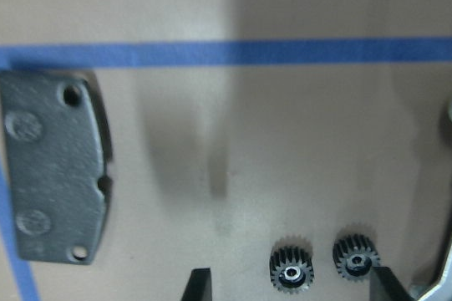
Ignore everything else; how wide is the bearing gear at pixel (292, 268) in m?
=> 0.02
